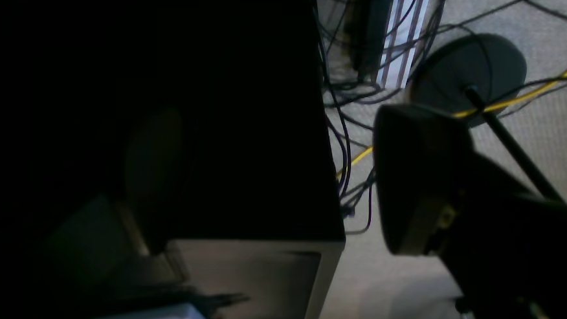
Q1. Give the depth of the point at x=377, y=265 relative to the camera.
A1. 117.0 cm or so.

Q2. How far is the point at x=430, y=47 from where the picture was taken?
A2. The depth is 64.6 cm.

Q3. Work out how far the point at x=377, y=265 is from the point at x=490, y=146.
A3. About 52.9 cm apart.

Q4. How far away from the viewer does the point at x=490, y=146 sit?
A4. 86.8 cm from the camera.

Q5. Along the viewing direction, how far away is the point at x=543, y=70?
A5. The point at x=543, y=70 sits about 70.1 cm away.

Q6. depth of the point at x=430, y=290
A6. The depth is 128.0 cm.

